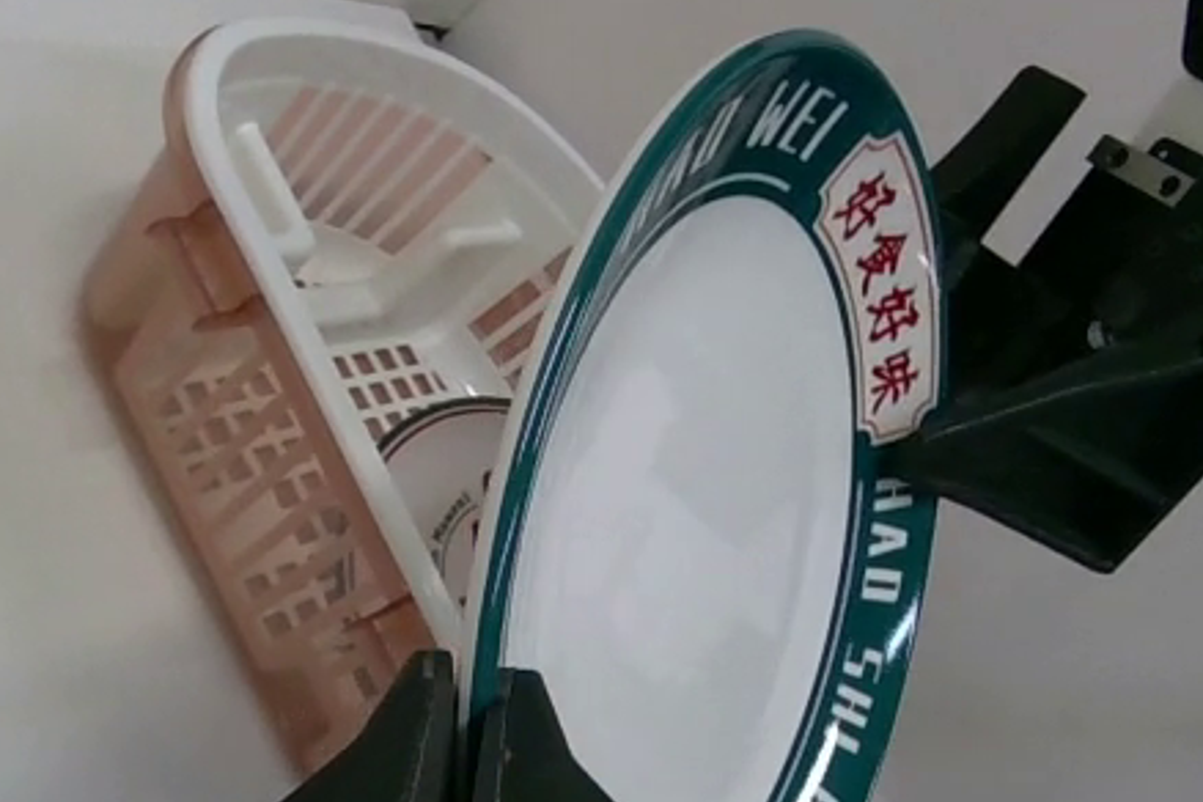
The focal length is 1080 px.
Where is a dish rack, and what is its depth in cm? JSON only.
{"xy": [341, 243], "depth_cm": 67.3}
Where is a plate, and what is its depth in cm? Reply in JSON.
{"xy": [701, 553], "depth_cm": 23.8}
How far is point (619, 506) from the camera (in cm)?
21.1
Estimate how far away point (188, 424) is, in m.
0.503
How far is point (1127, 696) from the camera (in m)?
0.828
